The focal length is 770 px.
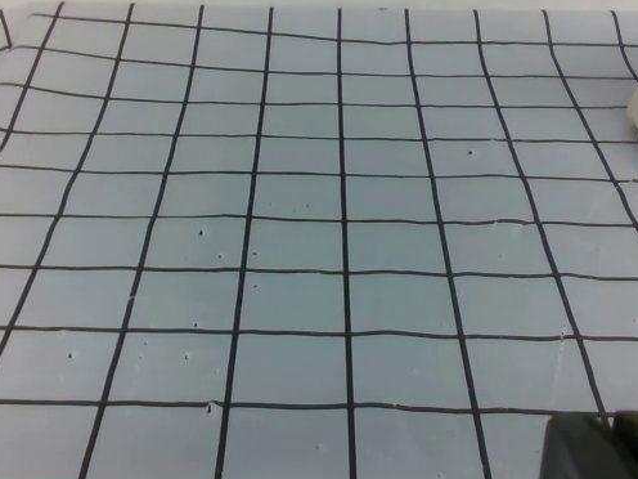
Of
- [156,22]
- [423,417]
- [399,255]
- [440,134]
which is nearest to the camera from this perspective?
[423,417]

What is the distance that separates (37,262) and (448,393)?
9.34 inches

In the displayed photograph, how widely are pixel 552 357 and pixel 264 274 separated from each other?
0.16 metres

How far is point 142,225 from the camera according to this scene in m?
0.46

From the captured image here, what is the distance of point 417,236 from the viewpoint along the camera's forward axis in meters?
0.46

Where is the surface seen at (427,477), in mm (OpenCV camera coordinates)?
(47, 104, 337)

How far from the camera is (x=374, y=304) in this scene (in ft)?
1.37

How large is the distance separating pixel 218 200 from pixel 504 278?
180 millimetres

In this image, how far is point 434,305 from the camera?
1.371 ft

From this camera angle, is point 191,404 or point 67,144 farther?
point 67,144

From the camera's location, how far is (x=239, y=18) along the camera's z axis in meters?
0.68

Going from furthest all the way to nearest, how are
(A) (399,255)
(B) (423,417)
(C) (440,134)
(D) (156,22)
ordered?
(D) (156,22) → (C) (440,134) → (A) (399,255) → (B) (423,417)

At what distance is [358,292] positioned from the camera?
42.4 cm

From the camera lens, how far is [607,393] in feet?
1.24

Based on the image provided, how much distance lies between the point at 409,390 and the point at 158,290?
14.8cm

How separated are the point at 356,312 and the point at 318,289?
0.087 ft

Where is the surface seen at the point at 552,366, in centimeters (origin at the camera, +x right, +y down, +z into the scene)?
(11.6, 6.3, 38.8)

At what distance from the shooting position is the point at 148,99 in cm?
57.6

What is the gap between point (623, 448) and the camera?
3.81 inches

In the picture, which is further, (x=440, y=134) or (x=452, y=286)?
(x=440, y=134)

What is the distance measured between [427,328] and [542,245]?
10.2 centimetres

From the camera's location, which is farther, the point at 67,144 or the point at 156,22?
the point at 156,22

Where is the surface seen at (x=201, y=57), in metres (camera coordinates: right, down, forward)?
(-0.095, -0.146, 0.630)
